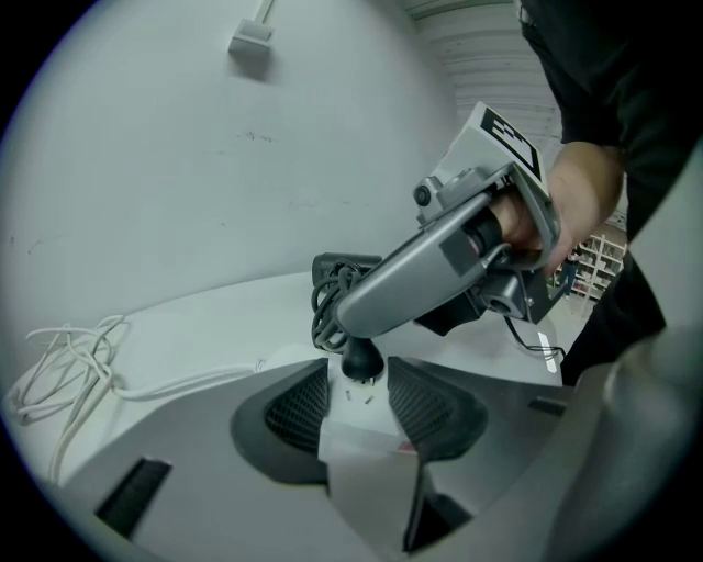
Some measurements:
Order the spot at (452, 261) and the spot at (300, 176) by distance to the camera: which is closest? The spot at (452, 261)
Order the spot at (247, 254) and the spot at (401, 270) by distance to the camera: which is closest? The spot at (401, 270)
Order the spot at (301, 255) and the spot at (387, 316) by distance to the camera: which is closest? The spot at (387, 316)
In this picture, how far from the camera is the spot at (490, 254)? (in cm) 7.4 centimetres
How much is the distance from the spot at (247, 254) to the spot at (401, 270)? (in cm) 36.6 centimetres
